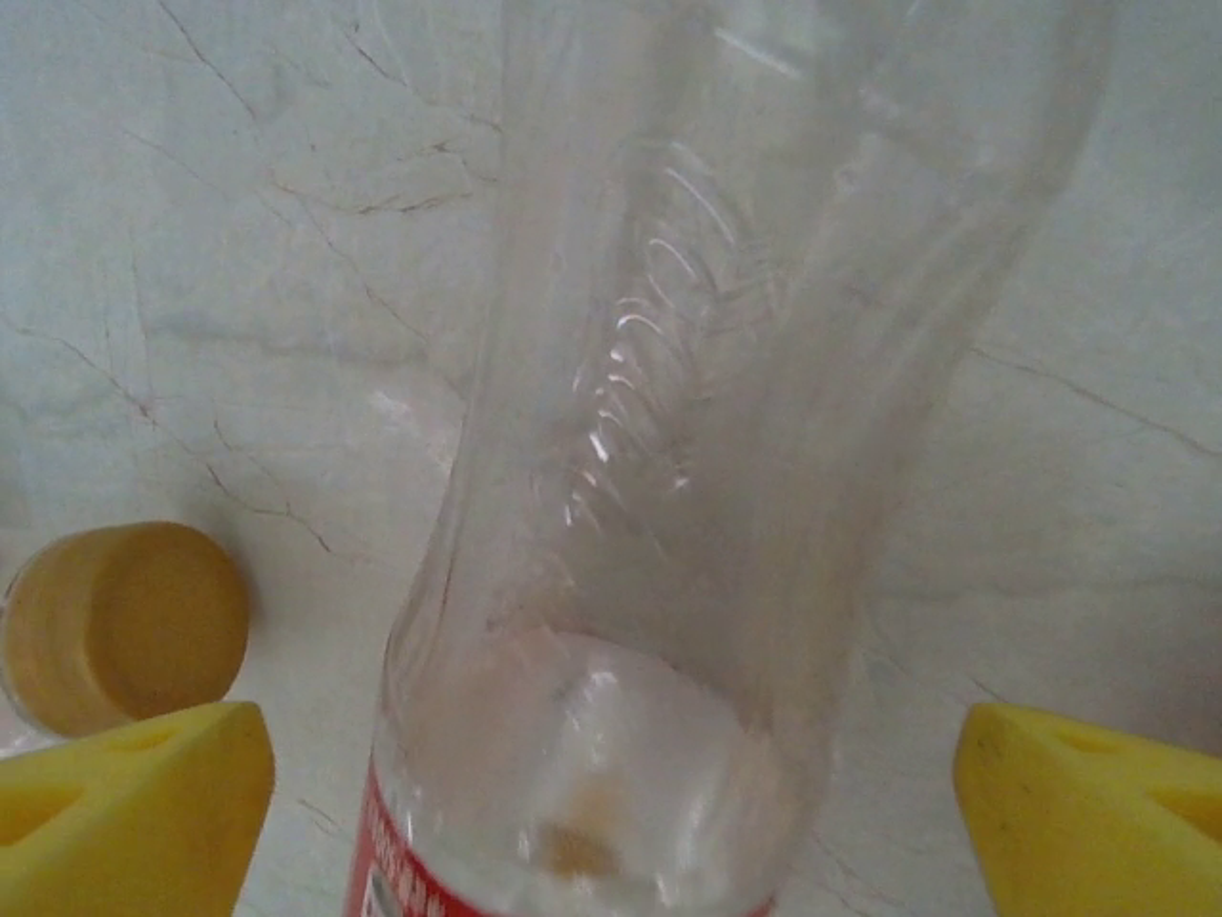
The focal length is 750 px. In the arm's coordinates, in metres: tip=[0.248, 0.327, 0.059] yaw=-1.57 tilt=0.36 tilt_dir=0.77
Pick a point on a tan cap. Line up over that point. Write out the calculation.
Tan cap: at (125, 621)
Spot straight below the gripper: (675, 607)
Offset right in the image ≈ -0.092 m
Offset up in the image ≈ 0.001 m
Image right, in the arm's axes = (cos(yaw), sin(yaw)) = (cos(-1.57), sin(-1.57)) = (0.001, -1.000)
Image up, in the arm's axes = (-sin(yaw), cos(yaw)) = (1.000, 0.001)
Move = offset right * image right + offset up * image up = -0.092 * (0.001, -1.000) + 0.001 * (1.000, 0.001) = (0.001, 0.092) m
New position = tip + move = (0.248, 0.327) + (0.001, 0.092) = (0.249, 0.419) m
Length of the move = sqrt(0.001^2 + 0.092^2) = 0.092 m
Already lined up (within 0.02 m)? 0.092 >= 0.02, so no
